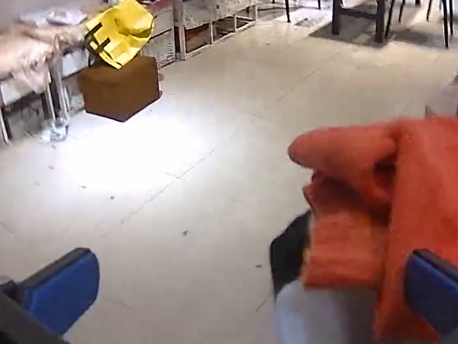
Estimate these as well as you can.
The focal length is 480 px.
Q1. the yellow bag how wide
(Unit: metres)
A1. Around 0.32 m.

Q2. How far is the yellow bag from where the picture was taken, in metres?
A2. Around 2.09 m.

